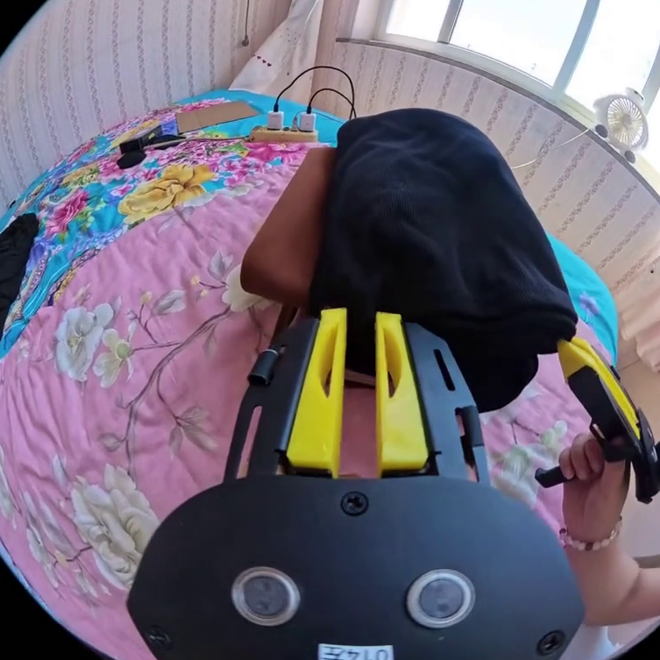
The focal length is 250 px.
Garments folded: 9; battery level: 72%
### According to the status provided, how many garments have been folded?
9 garments

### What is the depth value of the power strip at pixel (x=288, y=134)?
About 560 millimeters.

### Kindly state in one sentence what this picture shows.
The picture shows a black gripper with yellow jaws positioned before a dark cloth item draped over a brown object on a floral-covered bed.

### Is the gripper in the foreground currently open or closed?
The gripper is open, with a gap between its two jaws.

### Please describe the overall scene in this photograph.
The photograph shows a bed with floral bedding in a room with patterned wallpaper and a bright window. A dark cloth item is draped over a brown object on the bed, with a gripper in front of it and a person's hand holding a similar device on the right. Plugs with black cables and a small fan are visible towards the back.

